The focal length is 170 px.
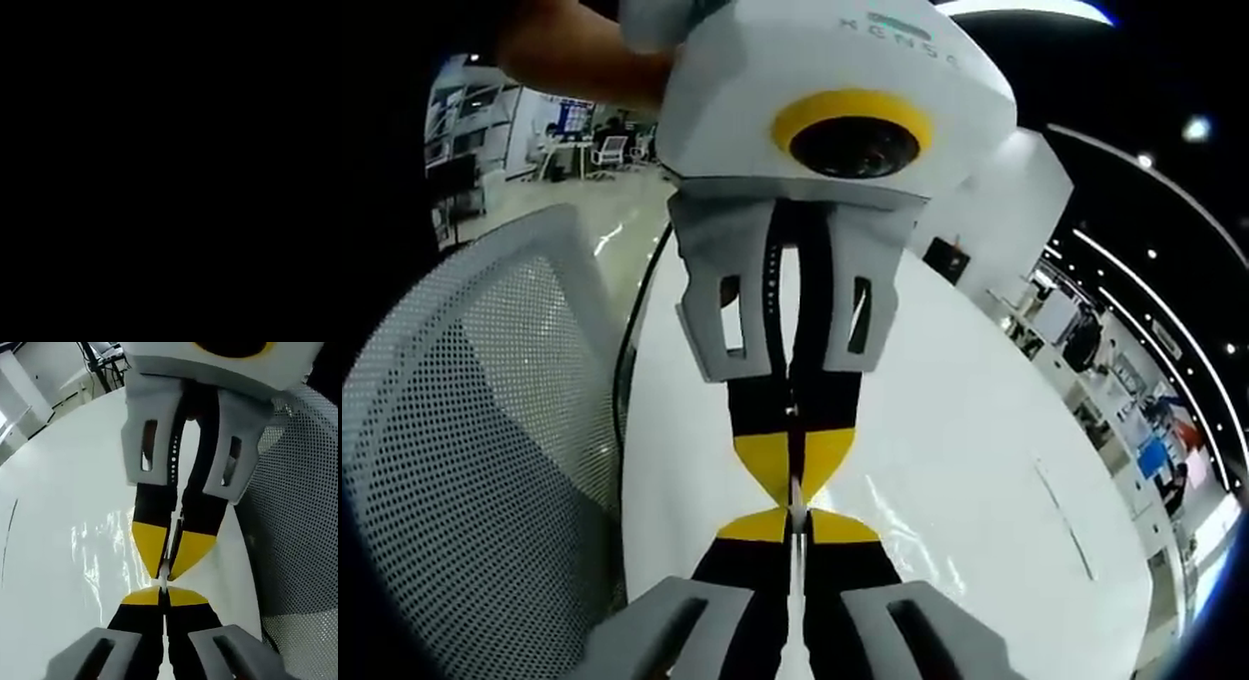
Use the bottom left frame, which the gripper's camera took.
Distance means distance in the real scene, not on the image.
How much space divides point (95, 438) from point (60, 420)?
44.6cm

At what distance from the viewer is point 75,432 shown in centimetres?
46.3

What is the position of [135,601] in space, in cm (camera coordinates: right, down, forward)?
(-1.8, 5.2, 8.5)

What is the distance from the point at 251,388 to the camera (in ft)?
0.186

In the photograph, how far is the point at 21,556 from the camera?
0.290 meters

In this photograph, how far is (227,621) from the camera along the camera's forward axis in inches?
6.48

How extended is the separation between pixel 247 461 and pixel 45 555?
0.368 metres

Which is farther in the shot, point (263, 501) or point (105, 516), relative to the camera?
point (105, 516)

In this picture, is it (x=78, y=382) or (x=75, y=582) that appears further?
(x=78, y=382)

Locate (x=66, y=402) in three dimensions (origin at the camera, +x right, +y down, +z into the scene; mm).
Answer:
(-2770, -2984, 3321)

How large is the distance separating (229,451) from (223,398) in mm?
29

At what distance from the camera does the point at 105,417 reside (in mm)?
439

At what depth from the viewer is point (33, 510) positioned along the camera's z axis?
0.343m

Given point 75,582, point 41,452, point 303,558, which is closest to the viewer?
point 303,558

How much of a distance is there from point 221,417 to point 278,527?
17.1 centimetres

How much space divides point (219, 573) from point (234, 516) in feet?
0.252

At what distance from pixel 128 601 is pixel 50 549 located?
287 millimetres

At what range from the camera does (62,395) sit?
3.267 meters

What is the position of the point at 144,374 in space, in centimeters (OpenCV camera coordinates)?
(-1.1, -6.8, 6.4)

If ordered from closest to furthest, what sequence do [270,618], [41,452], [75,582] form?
[270,618]
[75,582]
[41,452]

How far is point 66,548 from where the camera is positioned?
0.264 meters

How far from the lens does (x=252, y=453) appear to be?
0.082m

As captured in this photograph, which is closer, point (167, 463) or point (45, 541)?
point (167, 463)
